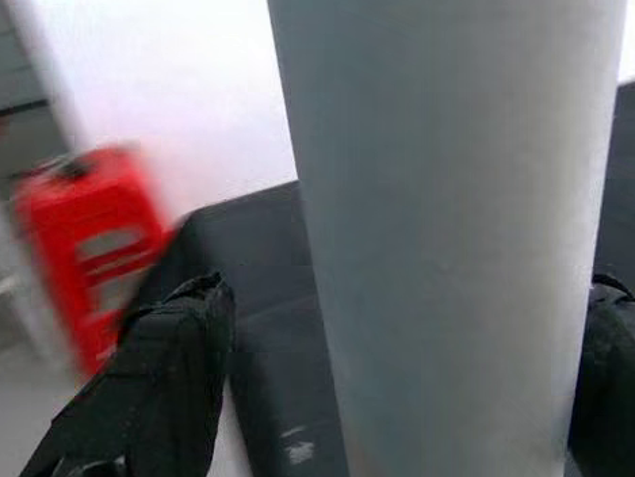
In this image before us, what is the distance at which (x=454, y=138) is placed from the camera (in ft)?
0.173

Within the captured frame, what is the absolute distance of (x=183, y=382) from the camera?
0.251ft

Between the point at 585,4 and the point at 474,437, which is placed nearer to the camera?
the point at 585,4

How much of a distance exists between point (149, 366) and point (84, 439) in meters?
0.012

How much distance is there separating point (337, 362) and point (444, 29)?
4.6 centimetres

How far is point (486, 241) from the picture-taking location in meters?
0.057

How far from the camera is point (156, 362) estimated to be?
0.236 feet

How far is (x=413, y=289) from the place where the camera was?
6.1 cm

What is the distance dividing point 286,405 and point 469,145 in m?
0.196

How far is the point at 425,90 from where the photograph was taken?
0.166 ft

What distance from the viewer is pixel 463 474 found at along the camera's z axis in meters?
0.073

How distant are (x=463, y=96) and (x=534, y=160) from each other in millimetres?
10

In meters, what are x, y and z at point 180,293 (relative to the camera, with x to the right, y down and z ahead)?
(-0.024, 0.010, 0.099)

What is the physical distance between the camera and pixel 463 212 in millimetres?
56

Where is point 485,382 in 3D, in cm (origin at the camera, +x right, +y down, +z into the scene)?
(2.0, 1.7, 6.6)

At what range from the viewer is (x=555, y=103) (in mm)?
53

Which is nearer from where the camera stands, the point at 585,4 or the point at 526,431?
the point at 585,4

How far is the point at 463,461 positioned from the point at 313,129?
4.8 centimetres

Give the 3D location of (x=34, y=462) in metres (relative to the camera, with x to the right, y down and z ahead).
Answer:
(-0.031, 0.025, 0.061)

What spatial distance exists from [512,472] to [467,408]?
14mm
